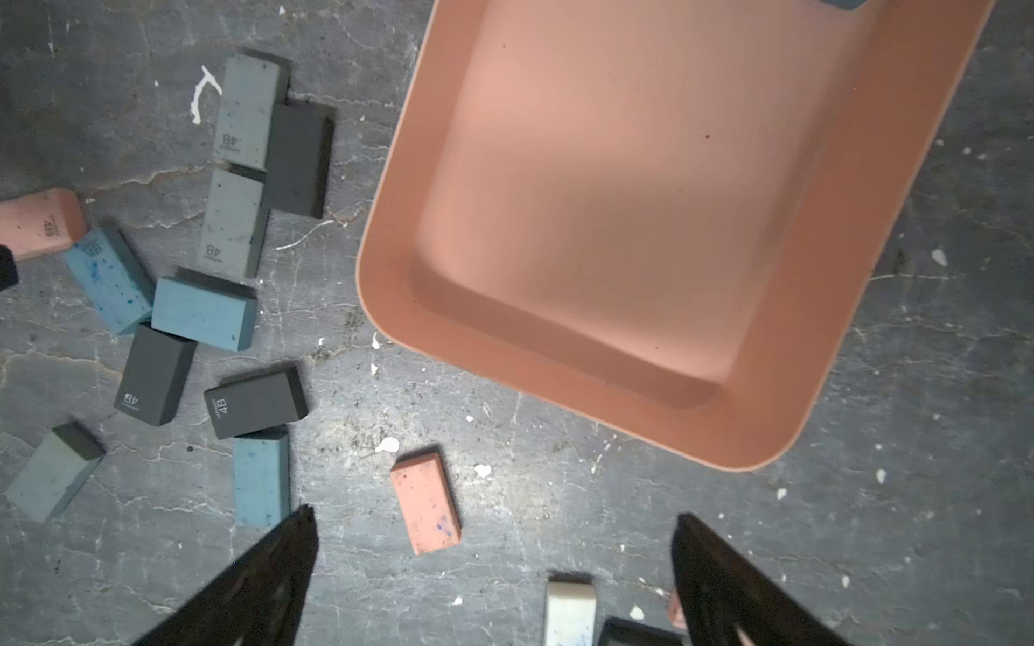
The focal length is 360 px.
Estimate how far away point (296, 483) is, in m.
0.20
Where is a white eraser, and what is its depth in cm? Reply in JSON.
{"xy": [568, 597], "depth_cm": 19.1}
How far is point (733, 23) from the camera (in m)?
0.17
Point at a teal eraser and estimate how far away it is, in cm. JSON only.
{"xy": [81, 456], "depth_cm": 18.6}
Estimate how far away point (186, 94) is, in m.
0.18
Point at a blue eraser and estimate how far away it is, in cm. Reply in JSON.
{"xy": [105, 267], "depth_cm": 17.5}
